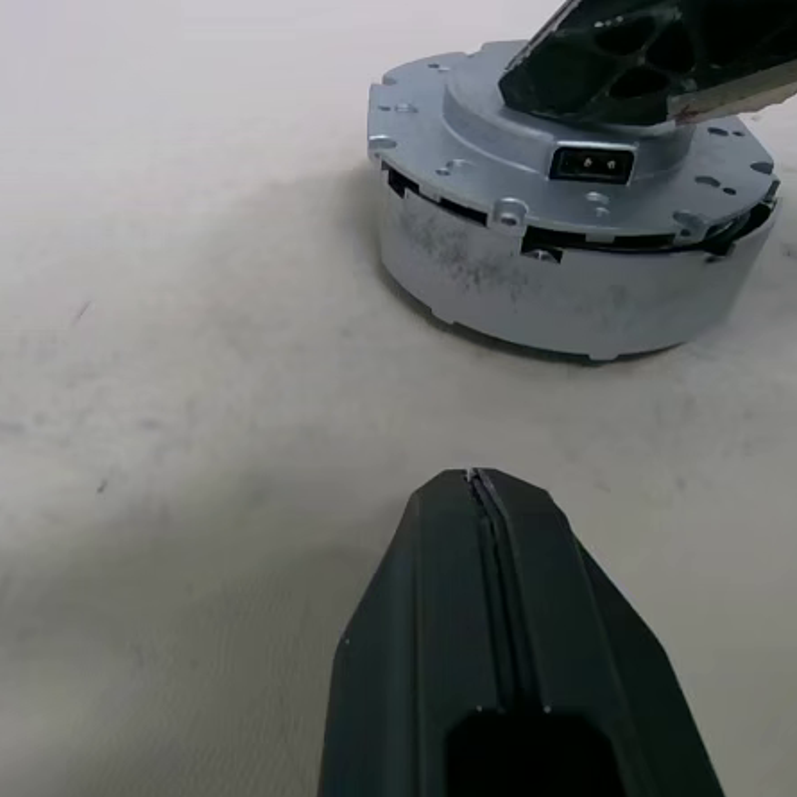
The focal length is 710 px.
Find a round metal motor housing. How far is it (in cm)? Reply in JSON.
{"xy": [599, 246], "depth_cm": 13.8}
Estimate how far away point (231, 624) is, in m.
0.108
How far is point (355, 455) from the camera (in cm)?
13.6
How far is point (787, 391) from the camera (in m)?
0.158
